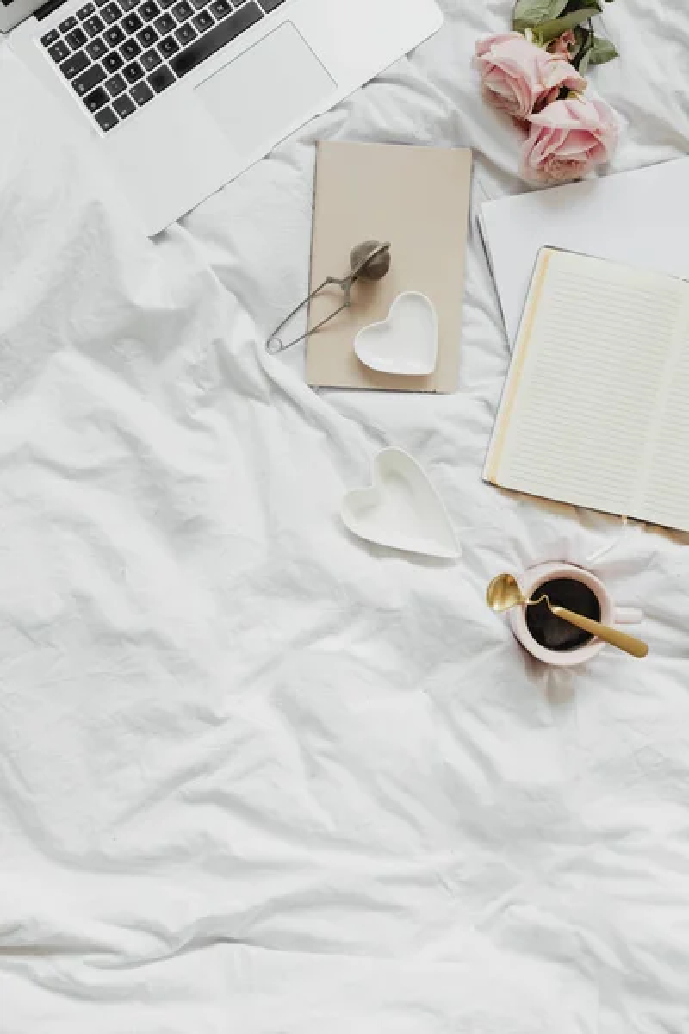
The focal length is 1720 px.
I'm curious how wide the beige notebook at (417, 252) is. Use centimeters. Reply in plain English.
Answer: Measured across, the beige notebook at (417, 252) comes to 13.0cm.
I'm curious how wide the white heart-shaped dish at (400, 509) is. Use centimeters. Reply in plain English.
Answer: Measured across, the white heart-shaped dish at (400, 509) comes to 9.4cm.
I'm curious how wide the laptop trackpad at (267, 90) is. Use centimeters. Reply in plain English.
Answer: Measured across, the laptop trackpad at (267, 90) comes to 10.1cm.
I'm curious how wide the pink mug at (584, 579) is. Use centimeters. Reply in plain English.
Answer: Measured across, the pink mug at (584, 579) comes to 8.4cm.
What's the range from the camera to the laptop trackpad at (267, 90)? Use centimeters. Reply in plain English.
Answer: In camera coordinates, the laptop trackpad at (267, 90) has a depth of 145.5cm.
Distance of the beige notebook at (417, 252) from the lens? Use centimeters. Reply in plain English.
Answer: In camera coordinates, the beige notebook at (417, 252) has a depth of 147.7cm.
